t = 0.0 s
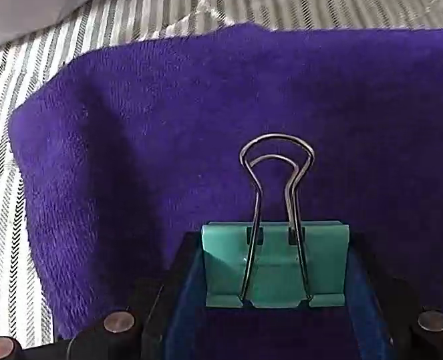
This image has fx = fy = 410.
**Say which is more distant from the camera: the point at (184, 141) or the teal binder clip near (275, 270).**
The point at (184, 141).

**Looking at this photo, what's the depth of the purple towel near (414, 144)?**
17.4 cm.

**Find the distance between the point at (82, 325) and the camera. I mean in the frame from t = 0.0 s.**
11.5 cm.

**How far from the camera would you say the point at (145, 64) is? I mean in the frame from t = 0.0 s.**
15.4 cm.

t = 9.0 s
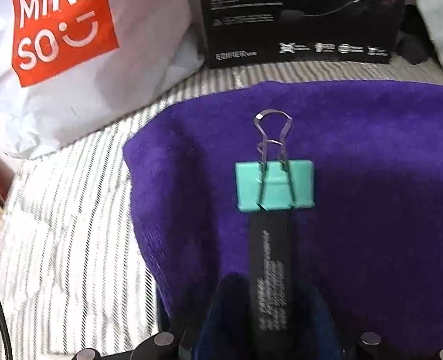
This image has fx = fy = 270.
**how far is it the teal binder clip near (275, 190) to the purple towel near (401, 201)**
8.1 cm.

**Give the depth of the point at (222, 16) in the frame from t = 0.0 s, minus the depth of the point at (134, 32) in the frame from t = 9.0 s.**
4.3 cm.

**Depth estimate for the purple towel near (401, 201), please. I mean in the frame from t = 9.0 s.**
13.7 cm.

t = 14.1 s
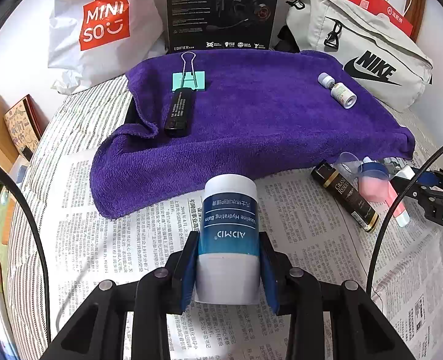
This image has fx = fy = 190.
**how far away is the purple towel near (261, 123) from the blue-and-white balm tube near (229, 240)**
13.5 cm.

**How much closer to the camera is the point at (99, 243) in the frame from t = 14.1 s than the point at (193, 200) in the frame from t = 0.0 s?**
4.6 cm.

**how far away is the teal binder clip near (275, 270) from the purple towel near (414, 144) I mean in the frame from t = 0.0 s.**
10.2 cm.

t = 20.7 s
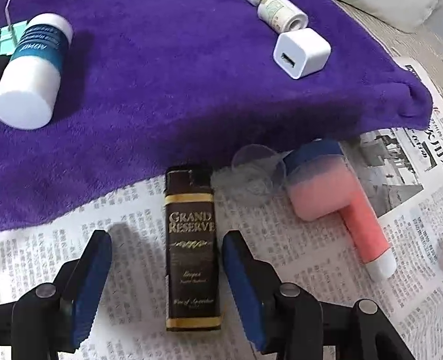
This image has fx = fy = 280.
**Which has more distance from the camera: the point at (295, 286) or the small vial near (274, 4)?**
The small vial near (274, 4).

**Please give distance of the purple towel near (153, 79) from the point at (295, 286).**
13.9 cm.

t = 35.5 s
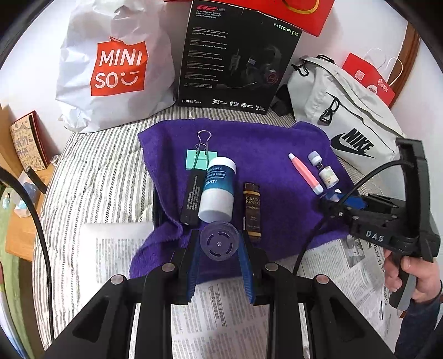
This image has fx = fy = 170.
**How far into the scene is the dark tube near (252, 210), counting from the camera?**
20.2 cm.

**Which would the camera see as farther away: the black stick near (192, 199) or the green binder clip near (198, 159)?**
The green binder clip.

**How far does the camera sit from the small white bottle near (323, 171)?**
25.9 cm.

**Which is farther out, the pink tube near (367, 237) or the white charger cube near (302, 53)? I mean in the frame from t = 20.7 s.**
The white charger cube.

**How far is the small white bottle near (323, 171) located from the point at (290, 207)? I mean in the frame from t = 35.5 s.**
10.6 cm.

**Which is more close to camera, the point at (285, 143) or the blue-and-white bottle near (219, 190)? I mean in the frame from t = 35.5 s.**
The blue-and-white bottle near (219, 190).

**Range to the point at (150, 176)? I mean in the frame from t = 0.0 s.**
16.1 cm.

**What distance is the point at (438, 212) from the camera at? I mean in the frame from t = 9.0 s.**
12.7 cm.

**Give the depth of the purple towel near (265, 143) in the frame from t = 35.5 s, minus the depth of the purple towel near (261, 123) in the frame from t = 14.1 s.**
10.1 cm.

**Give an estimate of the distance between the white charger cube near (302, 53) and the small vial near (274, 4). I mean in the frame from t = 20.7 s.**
5.9 cm.

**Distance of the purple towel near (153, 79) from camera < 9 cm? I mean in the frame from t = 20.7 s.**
No.

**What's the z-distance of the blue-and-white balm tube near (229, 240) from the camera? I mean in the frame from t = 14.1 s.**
9.0 cm.

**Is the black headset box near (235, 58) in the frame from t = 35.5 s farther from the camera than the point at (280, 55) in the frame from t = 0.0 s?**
Yes.

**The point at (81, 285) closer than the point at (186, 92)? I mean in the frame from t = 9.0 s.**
Yes.

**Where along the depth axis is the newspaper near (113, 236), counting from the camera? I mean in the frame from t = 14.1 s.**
12.1 cm.

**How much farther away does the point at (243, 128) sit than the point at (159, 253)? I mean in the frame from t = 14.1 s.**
6.2 cm.

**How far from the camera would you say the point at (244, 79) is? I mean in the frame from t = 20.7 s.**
17.1 cm.

